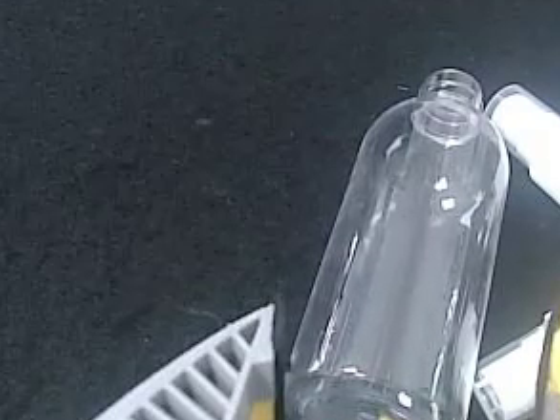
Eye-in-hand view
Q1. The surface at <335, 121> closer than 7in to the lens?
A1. No

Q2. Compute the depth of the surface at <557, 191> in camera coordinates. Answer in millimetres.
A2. Roughly 256mm

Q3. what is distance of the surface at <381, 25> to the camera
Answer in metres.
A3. Roughly 0.340m

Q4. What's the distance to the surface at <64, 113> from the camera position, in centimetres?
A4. Roughly 31.4cm

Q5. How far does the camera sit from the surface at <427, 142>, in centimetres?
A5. Roughly 22.9cm

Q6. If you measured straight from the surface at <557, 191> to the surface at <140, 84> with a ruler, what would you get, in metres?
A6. Roughly 0.155m

